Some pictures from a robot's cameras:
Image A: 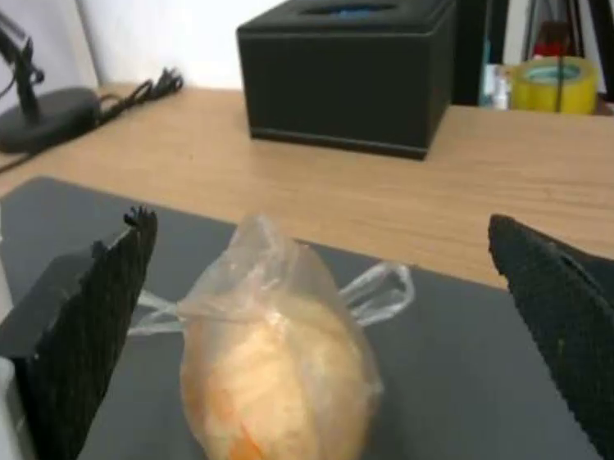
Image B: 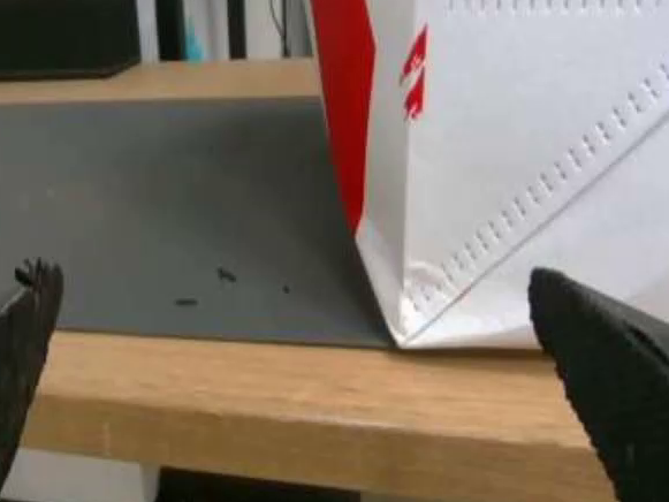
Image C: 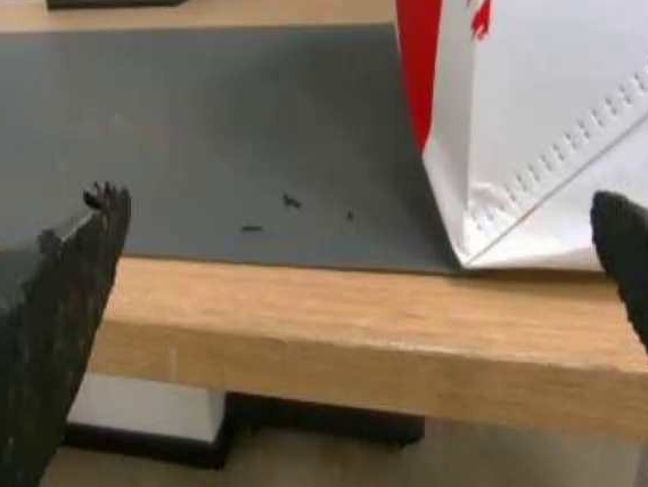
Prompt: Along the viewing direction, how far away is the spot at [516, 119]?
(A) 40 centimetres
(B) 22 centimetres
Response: B

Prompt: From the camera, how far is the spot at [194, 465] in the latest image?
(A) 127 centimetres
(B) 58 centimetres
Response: A

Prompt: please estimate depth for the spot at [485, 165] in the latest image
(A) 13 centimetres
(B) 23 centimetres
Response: B

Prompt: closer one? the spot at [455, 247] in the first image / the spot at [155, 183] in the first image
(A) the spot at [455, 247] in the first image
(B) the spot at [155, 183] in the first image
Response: A

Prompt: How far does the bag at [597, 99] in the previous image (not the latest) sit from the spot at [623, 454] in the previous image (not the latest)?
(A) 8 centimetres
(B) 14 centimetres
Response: B

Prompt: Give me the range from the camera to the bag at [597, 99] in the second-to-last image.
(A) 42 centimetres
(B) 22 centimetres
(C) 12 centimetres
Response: B

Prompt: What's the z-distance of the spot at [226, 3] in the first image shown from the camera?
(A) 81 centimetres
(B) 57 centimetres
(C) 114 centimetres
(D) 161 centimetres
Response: B

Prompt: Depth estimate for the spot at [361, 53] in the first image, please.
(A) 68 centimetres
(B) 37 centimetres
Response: B

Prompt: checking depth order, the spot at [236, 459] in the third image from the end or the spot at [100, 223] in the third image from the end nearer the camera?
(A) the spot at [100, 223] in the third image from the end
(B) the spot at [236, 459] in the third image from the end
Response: B

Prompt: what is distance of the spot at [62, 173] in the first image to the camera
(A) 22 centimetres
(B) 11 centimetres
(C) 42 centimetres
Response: C

